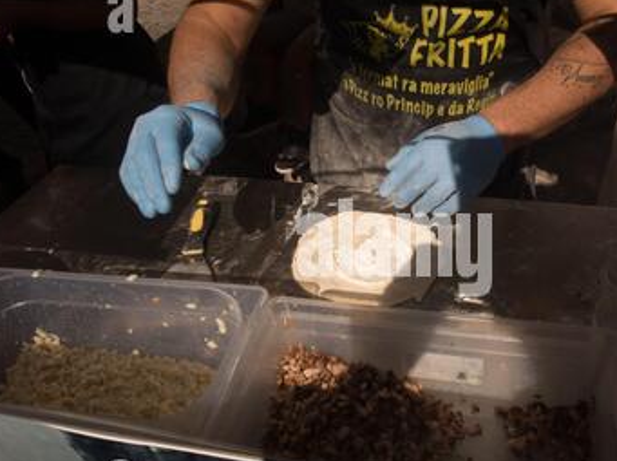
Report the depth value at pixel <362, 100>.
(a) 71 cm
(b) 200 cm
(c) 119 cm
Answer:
(c)
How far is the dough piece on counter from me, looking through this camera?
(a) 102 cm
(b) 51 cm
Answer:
(a)
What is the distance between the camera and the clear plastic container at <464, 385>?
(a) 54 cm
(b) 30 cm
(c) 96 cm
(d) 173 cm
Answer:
(c)
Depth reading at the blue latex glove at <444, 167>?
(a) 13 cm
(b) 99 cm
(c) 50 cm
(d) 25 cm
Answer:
(b)
